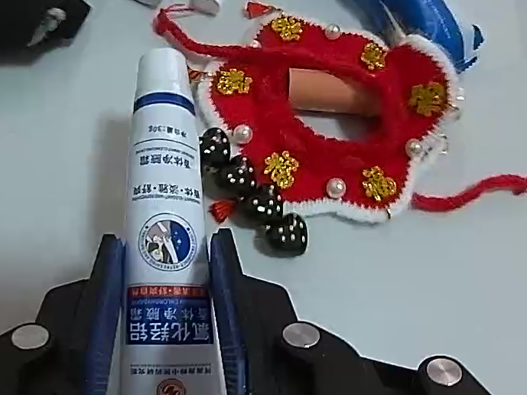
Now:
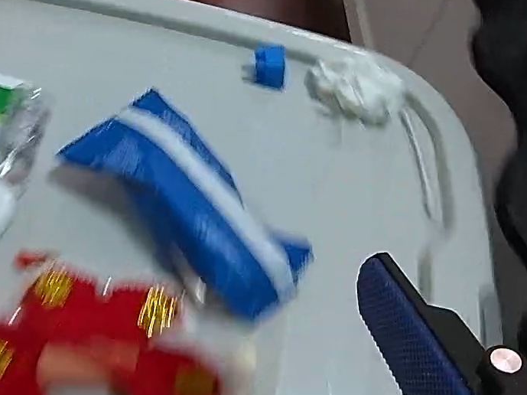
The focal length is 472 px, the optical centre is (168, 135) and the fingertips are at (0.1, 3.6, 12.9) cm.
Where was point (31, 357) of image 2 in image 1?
[272, 83]
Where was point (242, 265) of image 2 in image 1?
[447, 25]
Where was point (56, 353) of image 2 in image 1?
[300, 76]
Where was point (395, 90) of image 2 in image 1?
out of view
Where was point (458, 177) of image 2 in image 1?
out of view
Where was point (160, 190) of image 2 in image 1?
out of view
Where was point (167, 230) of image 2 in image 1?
out of view
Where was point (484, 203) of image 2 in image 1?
out of view
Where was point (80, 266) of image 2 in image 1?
[304, 18]
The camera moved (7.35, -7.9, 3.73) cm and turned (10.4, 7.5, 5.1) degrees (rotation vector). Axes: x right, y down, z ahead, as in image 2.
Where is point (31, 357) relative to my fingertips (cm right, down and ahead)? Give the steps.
In image 1: (272, 83)
Lens distortion: too large to triangulate
Estimated depth: about 16.5 cm
Right of the camera: about -5.4 cm
Down from the camera: about 8.7 cm
Offset = (right, down, depth) - fingertips = (-5.4, 8.7, 16.5) - (0.1, 3.6, 12.9) = (-5.5, 5.1, 3.6) cm
Between the fingers? no
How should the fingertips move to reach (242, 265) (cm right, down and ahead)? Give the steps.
In image 1: (447, 25)
Lens distortion: too large to triangulate
Estimated depth: about 18.1 cm
Right of the camera = (x - centre x) * depth / focal length = (242 - 168) * 18.1 / 472 = 2.8 cm
Down from the camera = (y - centre y) * depth / focal length = (265 - 135) * 18.1 / 472 = 5.0 cm
Offset = (right, down, depth) - fingertips = (2.8, 5.0, 18.1) - (0.1, 3.6, 12.9) = (2.7, 1.4, 5.2) cm
Between the fingers? no
